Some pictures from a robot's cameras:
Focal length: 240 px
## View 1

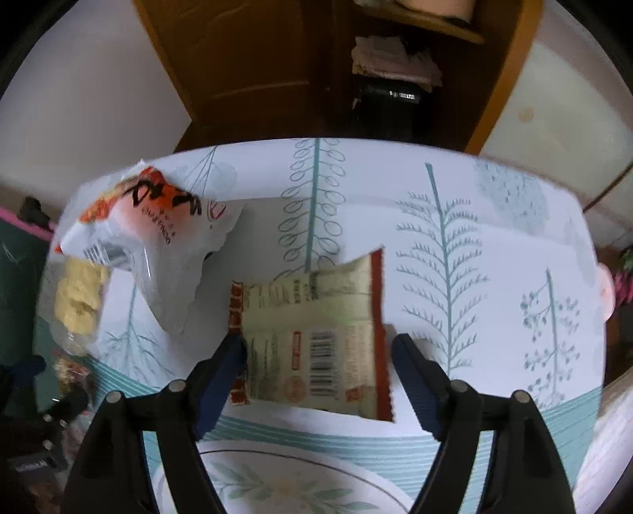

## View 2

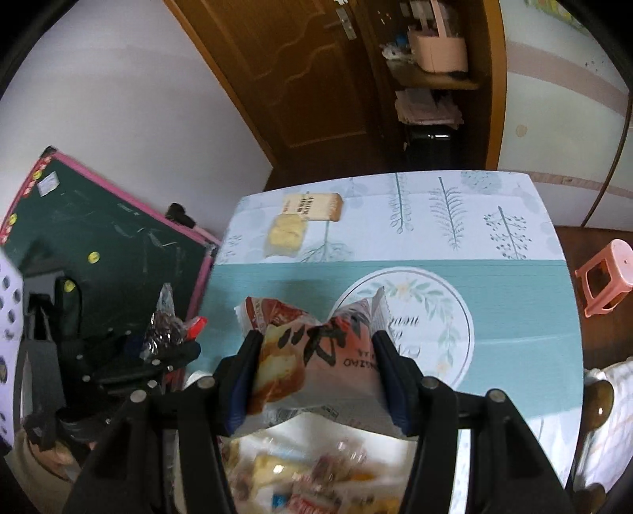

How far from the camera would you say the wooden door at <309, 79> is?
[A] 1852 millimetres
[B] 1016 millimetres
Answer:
[B]
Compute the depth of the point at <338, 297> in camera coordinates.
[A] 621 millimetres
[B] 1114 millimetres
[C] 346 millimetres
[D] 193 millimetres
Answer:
[C]
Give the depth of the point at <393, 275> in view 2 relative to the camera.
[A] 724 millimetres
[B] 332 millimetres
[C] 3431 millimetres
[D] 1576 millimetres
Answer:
[B]
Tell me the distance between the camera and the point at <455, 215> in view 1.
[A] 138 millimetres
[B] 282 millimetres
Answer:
[A]
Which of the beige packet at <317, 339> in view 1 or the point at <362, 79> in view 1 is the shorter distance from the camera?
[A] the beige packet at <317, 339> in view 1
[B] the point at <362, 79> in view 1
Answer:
[A]
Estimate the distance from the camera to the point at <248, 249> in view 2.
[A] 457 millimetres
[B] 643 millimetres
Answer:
[A]
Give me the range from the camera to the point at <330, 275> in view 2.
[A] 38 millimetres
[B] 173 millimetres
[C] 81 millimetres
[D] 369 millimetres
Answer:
[D]
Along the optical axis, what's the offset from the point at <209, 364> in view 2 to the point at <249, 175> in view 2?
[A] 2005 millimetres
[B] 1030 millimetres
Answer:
[B]
